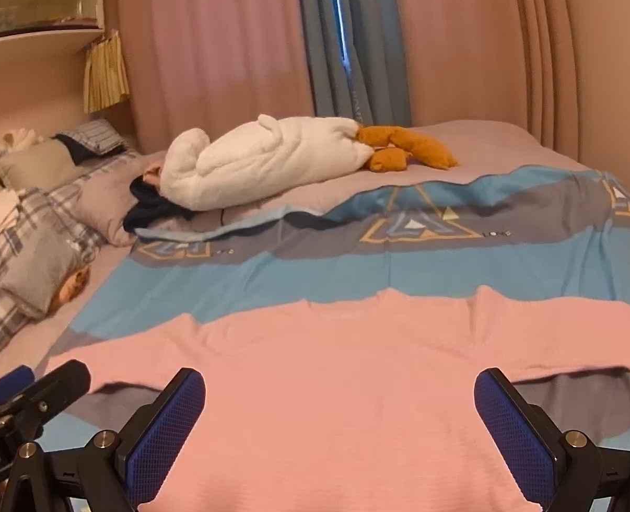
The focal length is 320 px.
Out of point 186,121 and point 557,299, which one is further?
point 186,121

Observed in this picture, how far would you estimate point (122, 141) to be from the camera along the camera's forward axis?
1.362m

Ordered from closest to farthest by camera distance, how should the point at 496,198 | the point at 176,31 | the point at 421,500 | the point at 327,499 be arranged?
the point at 421,500, the point at 327,499, the point at 496,198, the point at 176,31

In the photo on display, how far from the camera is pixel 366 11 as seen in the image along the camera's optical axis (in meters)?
1.070

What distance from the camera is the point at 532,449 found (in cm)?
6.0

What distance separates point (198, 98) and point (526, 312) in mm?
1633

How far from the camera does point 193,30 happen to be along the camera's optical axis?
123.8 cm

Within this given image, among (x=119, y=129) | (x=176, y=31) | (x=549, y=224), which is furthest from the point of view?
(x=119, y=129)

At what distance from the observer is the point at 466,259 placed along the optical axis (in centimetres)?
49.9

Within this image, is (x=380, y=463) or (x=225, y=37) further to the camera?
(x=225, y=37)

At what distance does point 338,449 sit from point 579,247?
516 millimetres

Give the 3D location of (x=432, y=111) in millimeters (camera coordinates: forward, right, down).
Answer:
(1260, 505, -652)

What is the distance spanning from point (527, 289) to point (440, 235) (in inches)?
8.87

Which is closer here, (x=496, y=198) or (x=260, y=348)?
(x=260, y=348)

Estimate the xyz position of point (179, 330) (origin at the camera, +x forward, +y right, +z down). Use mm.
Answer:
(444, -203, 107)

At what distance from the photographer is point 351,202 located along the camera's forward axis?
0.679 meters

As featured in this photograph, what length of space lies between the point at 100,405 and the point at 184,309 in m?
0.226

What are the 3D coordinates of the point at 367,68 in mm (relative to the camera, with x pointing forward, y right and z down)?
(1214, 208, -813)

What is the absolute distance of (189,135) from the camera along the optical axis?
76.5cm

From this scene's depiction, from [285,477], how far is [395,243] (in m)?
0.456

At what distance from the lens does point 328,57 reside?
3.988ft

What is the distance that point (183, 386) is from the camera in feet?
0.313

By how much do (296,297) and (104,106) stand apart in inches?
64.04
